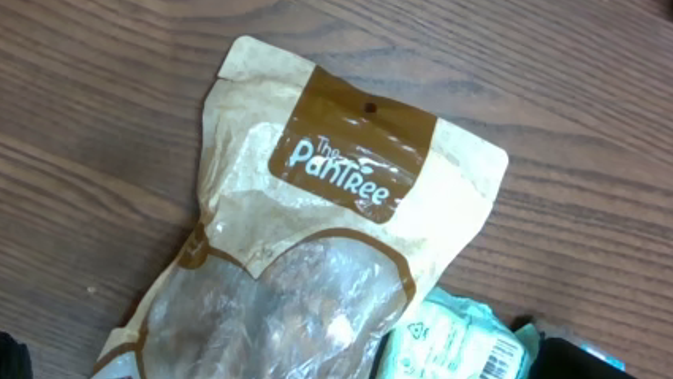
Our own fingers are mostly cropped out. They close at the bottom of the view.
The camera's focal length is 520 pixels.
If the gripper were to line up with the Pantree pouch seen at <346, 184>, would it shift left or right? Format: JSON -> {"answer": "right"}
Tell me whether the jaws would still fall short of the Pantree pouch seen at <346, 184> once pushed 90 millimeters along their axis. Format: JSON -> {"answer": true}
